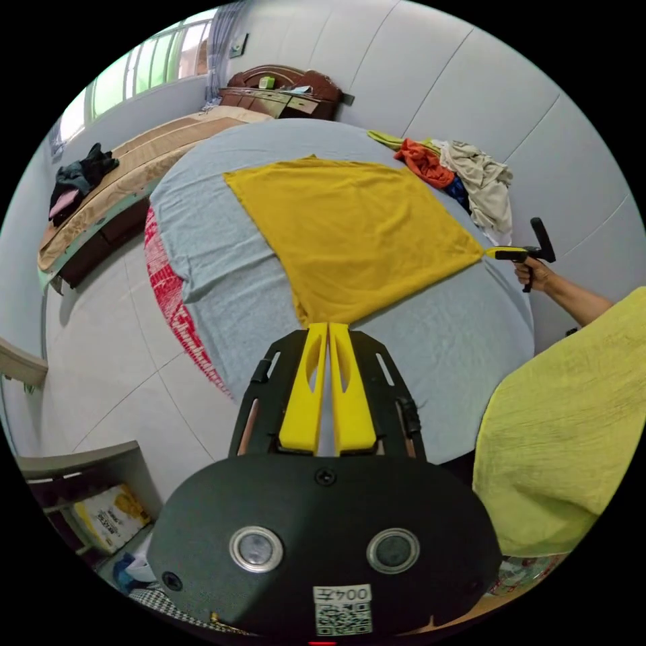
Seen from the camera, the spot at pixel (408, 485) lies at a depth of 1.7 inches.
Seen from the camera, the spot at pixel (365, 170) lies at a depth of 17.6 inches.
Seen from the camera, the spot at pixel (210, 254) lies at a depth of 10.1 inches.
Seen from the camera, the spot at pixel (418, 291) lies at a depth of 13.5 inches.
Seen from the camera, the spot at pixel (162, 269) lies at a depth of 9.1 inches.
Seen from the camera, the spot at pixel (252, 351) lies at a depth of 9.2 inches.
